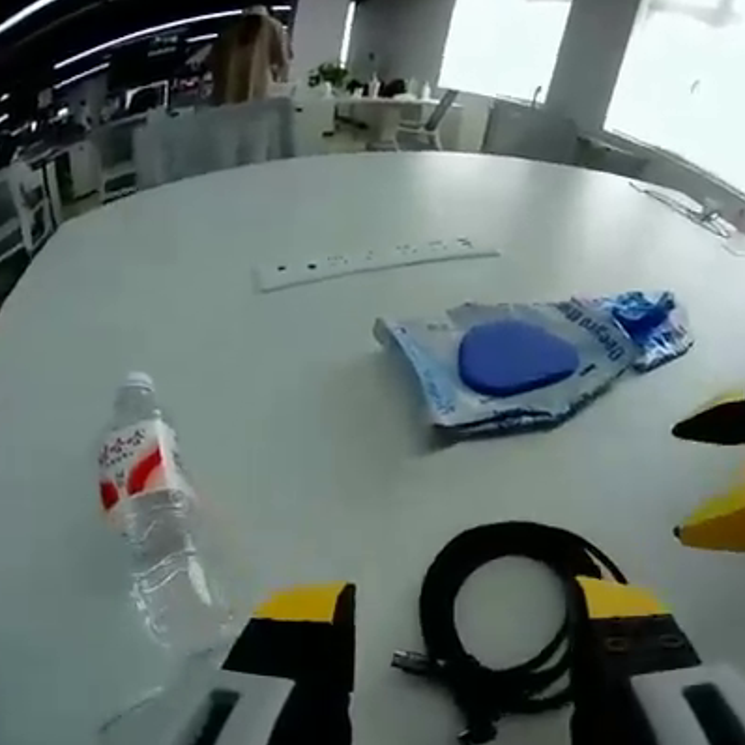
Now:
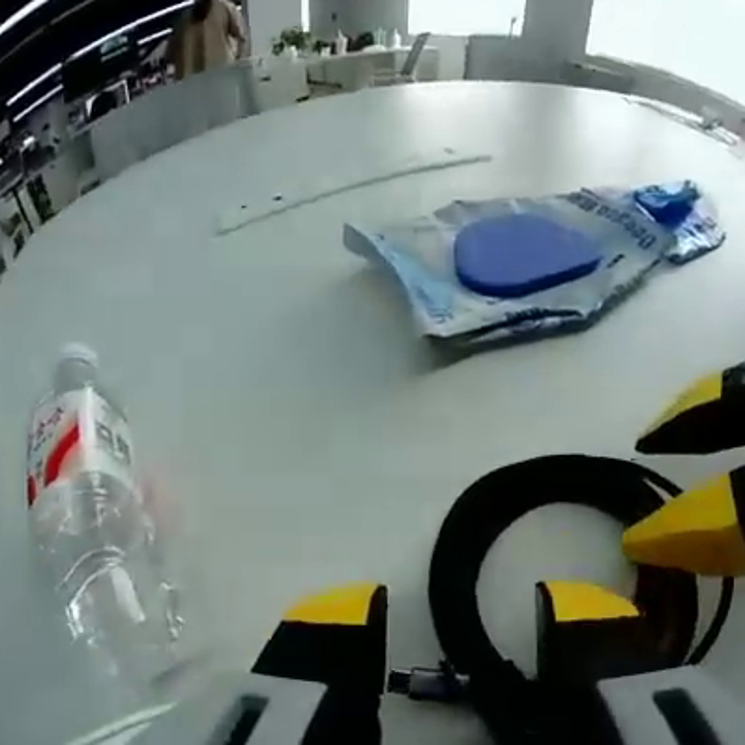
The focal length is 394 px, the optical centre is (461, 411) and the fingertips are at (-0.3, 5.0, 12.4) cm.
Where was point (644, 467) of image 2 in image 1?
[586, 539]
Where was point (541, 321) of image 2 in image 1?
[520, 419]
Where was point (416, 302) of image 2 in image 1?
[428, 395]
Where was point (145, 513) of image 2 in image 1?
[201, 523]
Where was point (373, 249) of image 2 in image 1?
[396, 343]
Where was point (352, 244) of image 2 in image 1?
[380, 334]
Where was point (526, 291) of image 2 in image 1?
[512, 392]
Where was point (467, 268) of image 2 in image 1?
[468, 369]
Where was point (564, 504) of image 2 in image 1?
[524, 558]
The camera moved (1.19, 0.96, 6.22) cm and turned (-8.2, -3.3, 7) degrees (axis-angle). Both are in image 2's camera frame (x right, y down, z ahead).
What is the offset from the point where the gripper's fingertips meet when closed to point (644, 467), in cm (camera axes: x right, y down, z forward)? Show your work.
Match in image 1: (586, 539)
Lens distortion: too large to triangulate
Depth ≈ 15.6 cm
Right of the camera ≈ 7.9 cm
Down from the camera ≈ 2.4 cm
Offset = (right, down, depth) − fingertips = (7.9, 2.4, 15.6) − (-0.3, 5.0, 12.4) = (8.2, -2.6, 3.2) cm
Between the fingers? no
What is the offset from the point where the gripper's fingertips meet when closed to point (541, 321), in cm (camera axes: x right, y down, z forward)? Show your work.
Match in image 1: (520, 419)
Lens distortion: too large to triangulate
Depth ≈ 20.3 cm
Right of the camera ≈ 4.3 cm
Down from the camera ≈ -4.8 cm
Offset = (right, down, depth) − fingertips = (4.3, -4.8, 20.3) − (-0.3, 5.0, 12.4) = (4.6, -9.8, 7.9) cm
Between the fingers? no
